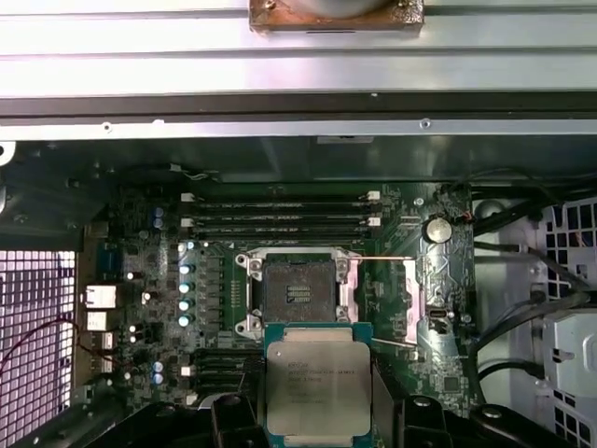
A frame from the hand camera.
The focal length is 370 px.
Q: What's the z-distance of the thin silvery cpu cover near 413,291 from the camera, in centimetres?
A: The depth is 29.9 cm.
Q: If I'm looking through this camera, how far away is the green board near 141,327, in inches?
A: Depth: 11.7 in.
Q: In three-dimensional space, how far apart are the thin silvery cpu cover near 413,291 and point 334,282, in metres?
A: That's roughly 0.065 m.
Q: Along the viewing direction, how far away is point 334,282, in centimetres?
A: 29.6 cm, roughly.
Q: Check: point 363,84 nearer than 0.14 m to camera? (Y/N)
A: N
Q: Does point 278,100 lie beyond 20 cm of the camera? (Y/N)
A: N
